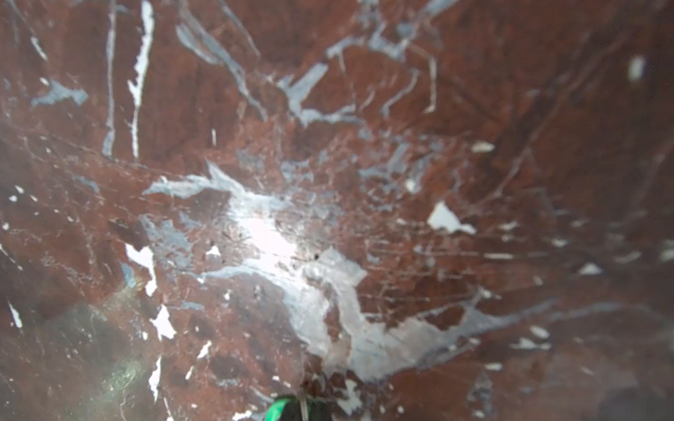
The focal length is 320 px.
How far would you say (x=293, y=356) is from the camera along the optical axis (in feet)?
0.306

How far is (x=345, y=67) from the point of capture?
0.067 meters

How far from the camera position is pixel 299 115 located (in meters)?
0.072

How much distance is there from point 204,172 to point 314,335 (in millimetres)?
52

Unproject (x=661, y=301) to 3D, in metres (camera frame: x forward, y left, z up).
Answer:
(0.069, -0.062, -0.017)

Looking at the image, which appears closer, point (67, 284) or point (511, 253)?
point (511, 253)

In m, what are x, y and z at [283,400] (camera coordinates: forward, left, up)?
(0.097, 0.017, -0.057)

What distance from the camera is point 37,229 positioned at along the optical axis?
0.102 meters

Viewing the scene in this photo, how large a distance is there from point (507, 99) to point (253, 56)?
51mm

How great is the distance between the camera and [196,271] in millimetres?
92

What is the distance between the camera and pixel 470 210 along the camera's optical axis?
0.232ft

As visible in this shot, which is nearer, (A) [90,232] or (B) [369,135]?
(B) [369,135]

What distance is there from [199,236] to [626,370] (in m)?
0.105

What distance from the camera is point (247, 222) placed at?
0.272ft

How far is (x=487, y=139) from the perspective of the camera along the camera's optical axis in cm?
6.6

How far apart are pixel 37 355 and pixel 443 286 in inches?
6.92

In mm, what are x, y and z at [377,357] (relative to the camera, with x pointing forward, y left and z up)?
(86, -11, -38)

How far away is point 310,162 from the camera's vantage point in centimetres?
7.5

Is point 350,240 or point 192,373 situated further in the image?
point 192,373

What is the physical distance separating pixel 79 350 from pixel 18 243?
47mm

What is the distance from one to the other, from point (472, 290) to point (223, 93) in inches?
2.82
